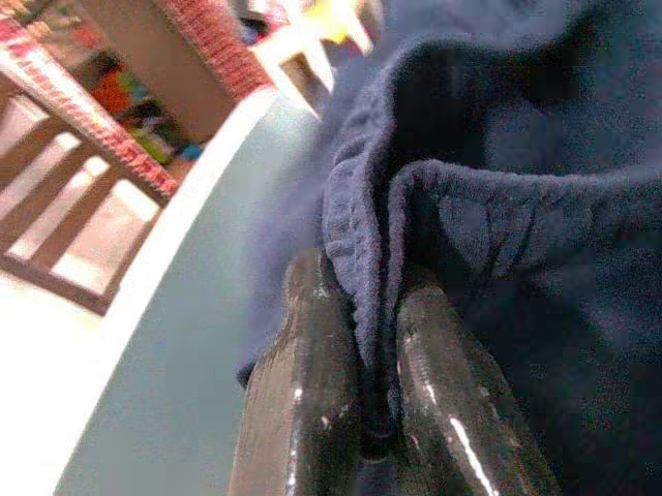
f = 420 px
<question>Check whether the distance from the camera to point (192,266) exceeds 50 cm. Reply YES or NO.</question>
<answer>NO.</answer>
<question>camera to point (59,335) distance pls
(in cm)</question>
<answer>Approx. 88.6 cm.</answer>
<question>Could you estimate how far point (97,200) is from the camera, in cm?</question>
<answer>Approx. 94.7 cm.</answer>
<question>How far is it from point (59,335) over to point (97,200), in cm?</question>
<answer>Approx. 30.5 cm.</answer>
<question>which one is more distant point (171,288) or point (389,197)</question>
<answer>Point (171,288).</answer>
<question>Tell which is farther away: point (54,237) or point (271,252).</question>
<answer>Point (54,237).</answer>
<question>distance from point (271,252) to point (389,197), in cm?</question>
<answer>Approx. 4.5 cm.</answer>
